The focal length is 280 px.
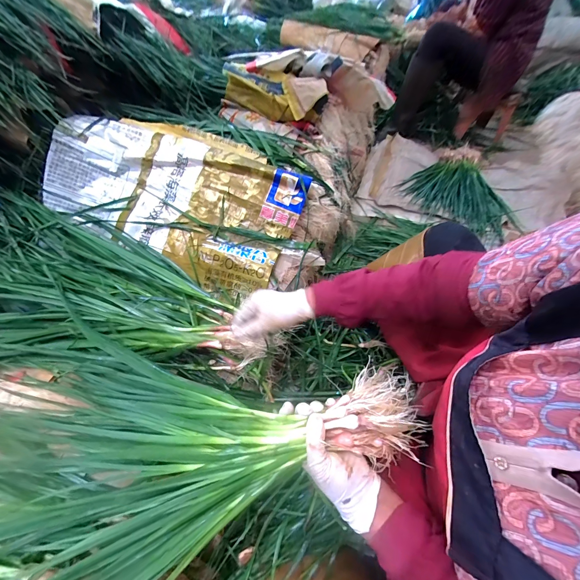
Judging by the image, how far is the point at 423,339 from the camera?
514 mm

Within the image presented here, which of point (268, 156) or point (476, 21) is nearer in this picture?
point (268, 156)

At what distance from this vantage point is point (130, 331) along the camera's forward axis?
54.8 cm

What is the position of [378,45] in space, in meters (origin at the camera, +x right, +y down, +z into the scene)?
(0.444, -1.224, 1.402)

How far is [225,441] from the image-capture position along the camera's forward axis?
0.350 m

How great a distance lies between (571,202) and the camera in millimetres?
1222

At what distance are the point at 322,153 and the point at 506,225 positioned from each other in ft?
2.584

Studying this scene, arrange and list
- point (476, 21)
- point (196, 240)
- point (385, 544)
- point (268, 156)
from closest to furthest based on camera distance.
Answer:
1. point (385, 544)
2. point (196, 240)
3. point (268, 156)
4. point (476, 21)

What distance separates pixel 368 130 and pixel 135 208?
1046 mm

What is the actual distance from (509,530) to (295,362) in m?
0.544

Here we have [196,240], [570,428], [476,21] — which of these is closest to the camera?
[570,428]

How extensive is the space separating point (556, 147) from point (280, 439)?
2076 millimetres

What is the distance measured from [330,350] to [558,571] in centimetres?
56.5

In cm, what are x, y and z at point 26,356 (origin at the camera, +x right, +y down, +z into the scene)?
(-50.3, 12.6, 53.3)

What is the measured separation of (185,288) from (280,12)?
92.66 inches

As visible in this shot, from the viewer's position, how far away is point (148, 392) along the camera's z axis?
1.467 feet

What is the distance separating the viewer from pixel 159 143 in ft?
2.314

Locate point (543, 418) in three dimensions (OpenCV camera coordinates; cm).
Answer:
(18.0, 9.1, 19.9)

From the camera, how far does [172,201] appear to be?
71.3 centimetres

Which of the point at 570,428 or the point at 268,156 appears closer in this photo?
the point at 570,428

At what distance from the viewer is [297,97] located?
85.8 centimetres

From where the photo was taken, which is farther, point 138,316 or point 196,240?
point 196,240

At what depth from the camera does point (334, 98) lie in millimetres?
948
